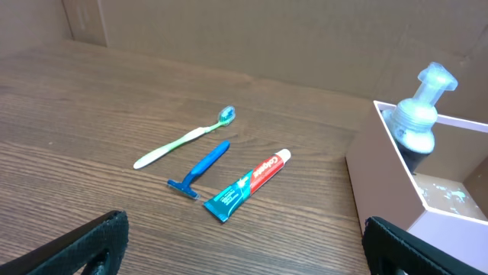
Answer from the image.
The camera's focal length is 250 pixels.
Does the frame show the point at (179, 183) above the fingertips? Yes.
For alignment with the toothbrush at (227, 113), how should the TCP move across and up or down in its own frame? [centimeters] It's 2.9 cm to the left and 7.4 cm down in the gripper's frame.
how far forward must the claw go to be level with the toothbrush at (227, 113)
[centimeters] Approximately 32.2 cm.
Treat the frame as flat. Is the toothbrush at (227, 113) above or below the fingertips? The toothbrush at (227, 113) appears above the fingertips in the frame.
